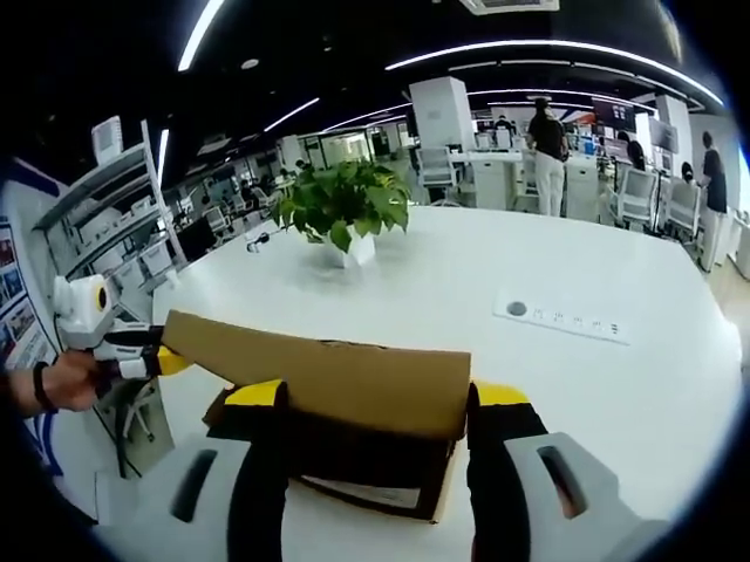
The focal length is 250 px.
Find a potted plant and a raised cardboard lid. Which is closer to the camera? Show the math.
Potted plant: at (342, 211), depth ~ 56.8 cm
Raised cardboard lid: at (322, 377), depth ~ 11.4 cm
Compare the depths: 11.4 < 56.8
Closer: raised cardboard lid
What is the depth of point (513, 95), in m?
4.057
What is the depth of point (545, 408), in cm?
23.5
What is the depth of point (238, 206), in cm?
511.3
